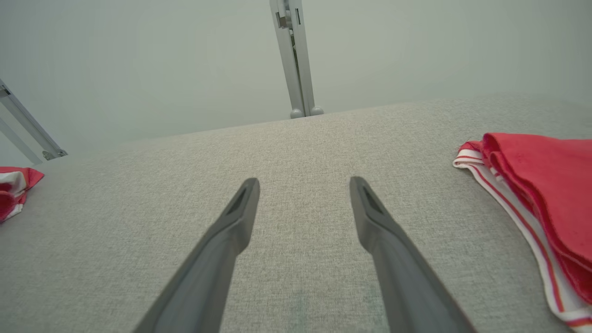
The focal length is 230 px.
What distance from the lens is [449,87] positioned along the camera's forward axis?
0.635m

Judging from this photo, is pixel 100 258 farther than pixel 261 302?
Yes

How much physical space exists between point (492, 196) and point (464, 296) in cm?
9.5

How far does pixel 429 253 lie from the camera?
158 mm

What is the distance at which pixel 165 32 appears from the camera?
24.17 inches

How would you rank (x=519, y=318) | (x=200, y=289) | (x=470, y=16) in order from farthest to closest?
1. (x=470, y=16)
2. (x=519, y=318)
3. (x=200, y=289)

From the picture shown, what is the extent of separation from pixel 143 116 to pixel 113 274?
0.745m

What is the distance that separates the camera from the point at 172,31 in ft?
2.006

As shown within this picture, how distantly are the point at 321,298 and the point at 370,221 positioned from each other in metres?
0.095

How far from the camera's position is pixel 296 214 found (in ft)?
0.668

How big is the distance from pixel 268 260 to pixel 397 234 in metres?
0.124

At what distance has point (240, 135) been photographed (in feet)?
1.213

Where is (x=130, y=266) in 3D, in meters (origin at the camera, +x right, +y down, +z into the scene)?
(-0.142, 0.087, 0.191)

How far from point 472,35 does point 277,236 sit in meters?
0.699

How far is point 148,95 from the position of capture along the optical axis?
2.388ft

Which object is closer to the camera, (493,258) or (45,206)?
(493,258)

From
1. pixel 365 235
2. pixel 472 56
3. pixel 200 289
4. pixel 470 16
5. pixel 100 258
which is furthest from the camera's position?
pixel 472 56

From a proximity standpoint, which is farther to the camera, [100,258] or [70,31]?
[70,31]

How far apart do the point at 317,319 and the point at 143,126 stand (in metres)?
0.896

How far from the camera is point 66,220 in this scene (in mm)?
260

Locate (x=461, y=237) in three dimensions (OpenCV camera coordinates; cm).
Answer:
(12.1, 5.2, 16.3)

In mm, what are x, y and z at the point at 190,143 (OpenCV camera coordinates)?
(-175, -37, 379)

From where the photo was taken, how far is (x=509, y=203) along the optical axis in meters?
0.175
